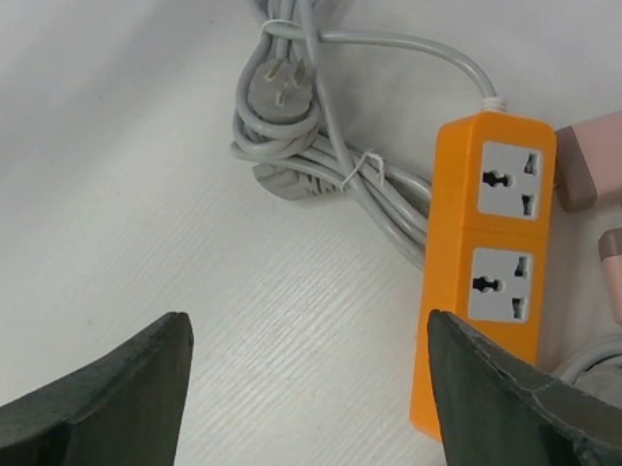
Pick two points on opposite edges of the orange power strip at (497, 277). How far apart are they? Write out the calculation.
Physical size: about 5.6 cm
Opposite edges: (424, 271), (543, 282)
Apparent size = sqrt((543 - 424)^2 + (282 - 271)^2) = 120 px
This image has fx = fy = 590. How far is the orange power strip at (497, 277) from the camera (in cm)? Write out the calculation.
Distance from the camera = focal length * physical size / apparent size = 590 * 5.6 / 120 = 27.5 cm
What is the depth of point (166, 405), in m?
0.124
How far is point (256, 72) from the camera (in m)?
0.328
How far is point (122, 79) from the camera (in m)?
0.439
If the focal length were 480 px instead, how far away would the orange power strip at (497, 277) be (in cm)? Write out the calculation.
Distance from the camera = focal length * physical size / apparent size = 480 * 5.6 / 120 = 22.4 cm
